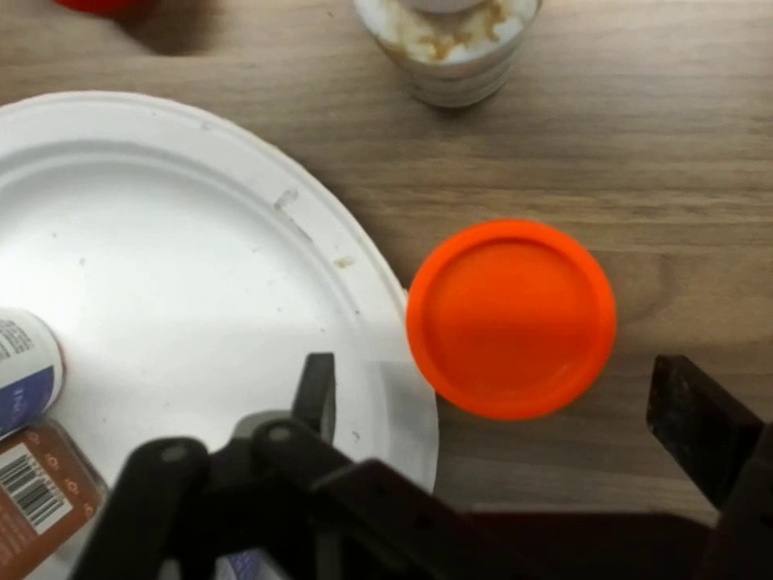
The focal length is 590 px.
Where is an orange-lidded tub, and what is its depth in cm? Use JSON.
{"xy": [511, 318], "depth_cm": 15.0}
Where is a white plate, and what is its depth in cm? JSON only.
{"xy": [187, 258], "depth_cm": 20.9}
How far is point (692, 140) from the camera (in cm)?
18.3
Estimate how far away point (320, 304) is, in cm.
20.4
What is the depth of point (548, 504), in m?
0.211
